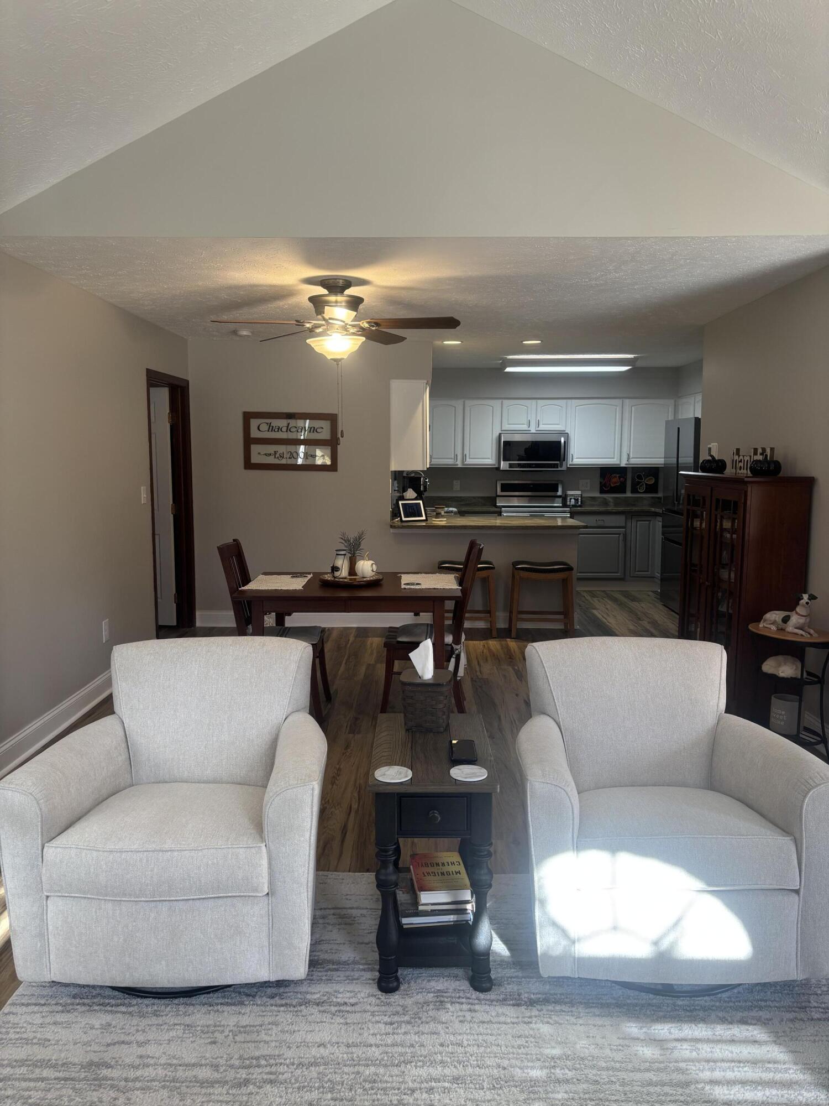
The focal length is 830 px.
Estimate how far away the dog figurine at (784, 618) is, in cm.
411.4
